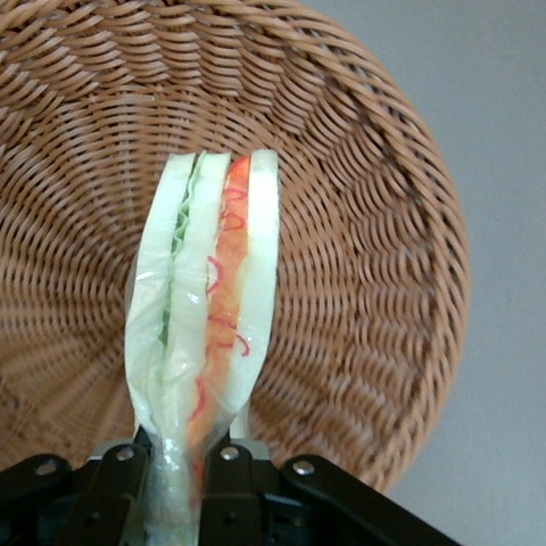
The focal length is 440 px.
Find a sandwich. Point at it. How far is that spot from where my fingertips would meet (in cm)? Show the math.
Where the fingertips would meet: at (191, 420), depth ≈ 16.3 cm
Sandwich: at (204, 319), depth ≈ 13.9 cm
Forward = object depth − fingertip depth = 13.9 − 16.3 = -2.4 cm
Right of the fingertips ≈ 0.6 cm
Down from the fingertips ≈ -4.0 cm
Straight-line distance = √(forward² + right² + down²) = √((-2.4)² + 0.6² + (-4.0)²) = 4.7 cm
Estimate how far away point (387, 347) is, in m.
0.224
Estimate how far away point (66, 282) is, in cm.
24.3
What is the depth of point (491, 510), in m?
0.281
